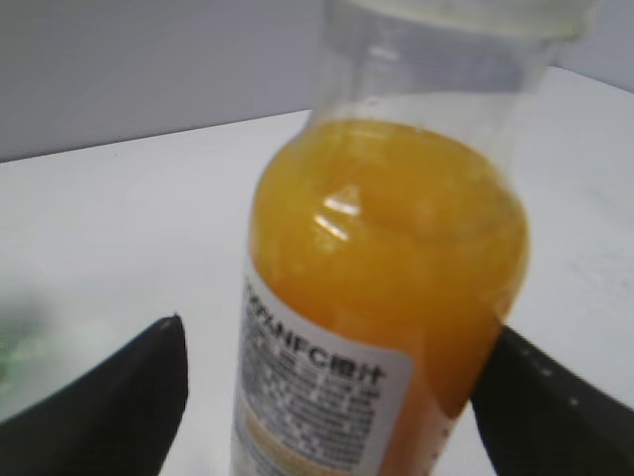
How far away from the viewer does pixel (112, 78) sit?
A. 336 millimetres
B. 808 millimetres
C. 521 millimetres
A.
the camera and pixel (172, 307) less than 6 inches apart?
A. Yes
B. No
B.
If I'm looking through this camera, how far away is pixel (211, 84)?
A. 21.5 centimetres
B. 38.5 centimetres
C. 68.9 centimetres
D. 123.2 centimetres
B.
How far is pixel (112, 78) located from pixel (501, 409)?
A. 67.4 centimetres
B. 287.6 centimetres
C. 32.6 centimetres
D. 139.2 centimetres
C.
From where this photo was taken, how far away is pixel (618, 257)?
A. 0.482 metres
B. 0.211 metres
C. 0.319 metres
C.
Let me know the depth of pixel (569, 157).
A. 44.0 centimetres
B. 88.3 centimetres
A.
